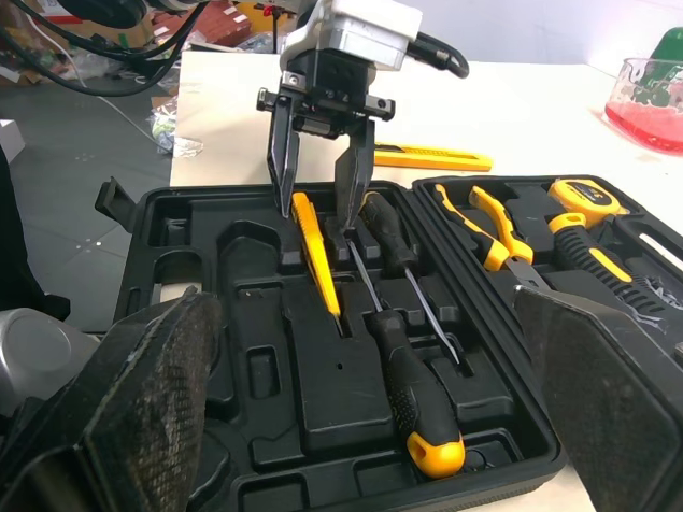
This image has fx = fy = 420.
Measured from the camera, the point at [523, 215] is 0.317 m away.
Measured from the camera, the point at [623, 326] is 0.068 m away.
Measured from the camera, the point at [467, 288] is 0.244 m away.
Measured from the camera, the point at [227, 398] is 0.184 m away.
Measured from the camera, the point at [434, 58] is 0.248 m away.
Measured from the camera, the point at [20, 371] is 0.338 m away.
